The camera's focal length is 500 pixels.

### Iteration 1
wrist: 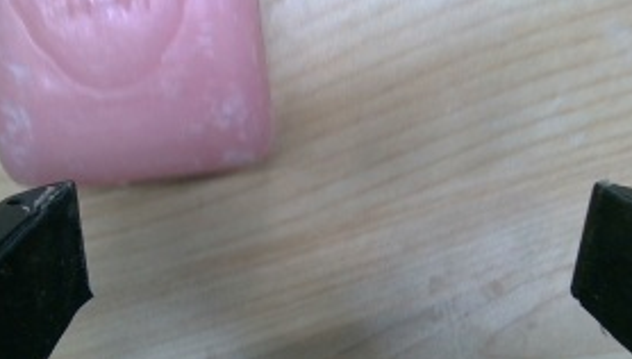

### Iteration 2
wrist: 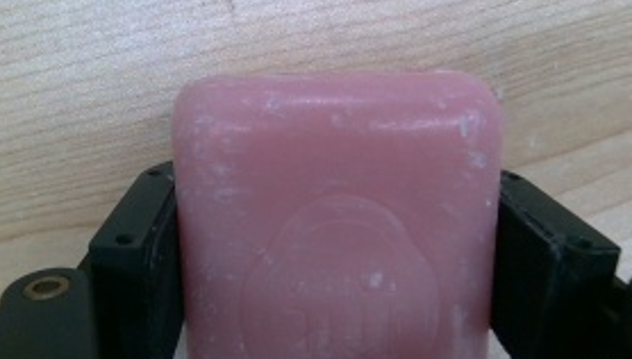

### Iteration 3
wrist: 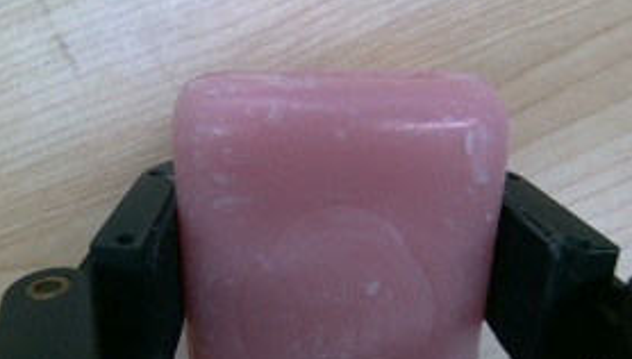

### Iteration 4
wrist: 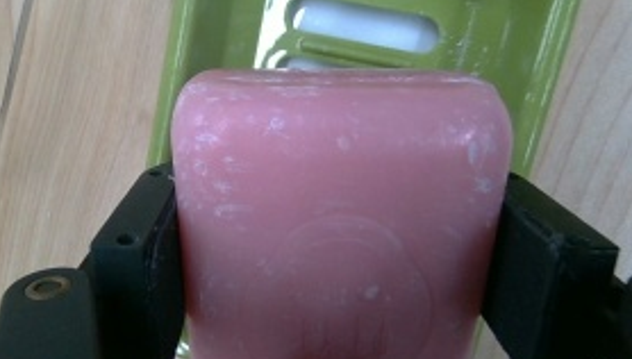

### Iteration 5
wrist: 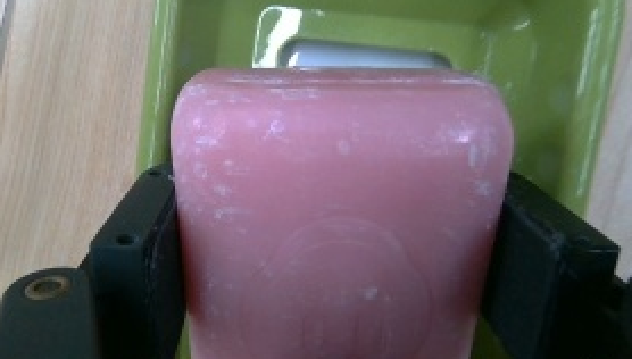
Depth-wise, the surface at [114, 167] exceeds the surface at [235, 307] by 6 cm.
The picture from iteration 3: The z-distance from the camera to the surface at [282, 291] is 7 cm.
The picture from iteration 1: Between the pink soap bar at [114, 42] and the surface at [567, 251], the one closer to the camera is the pink soap bar at [114, 42].
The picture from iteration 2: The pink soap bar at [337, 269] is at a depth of 7 cm.
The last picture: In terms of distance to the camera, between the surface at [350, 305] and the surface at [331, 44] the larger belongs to the surface at [331, 44].
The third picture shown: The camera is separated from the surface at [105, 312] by 7 cm.
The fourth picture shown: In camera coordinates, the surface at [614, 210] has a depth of 15 cm.
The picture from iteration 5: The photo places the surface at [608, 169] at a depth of 13 cm.
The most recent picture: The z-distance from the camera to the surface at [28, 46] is 14 cm.
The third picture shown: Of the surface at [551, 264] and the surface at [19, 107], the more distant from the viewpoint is the surface at [19, 107].
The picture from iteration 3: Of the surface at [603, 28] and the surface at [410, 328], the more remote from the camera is the surface at [603, 28].
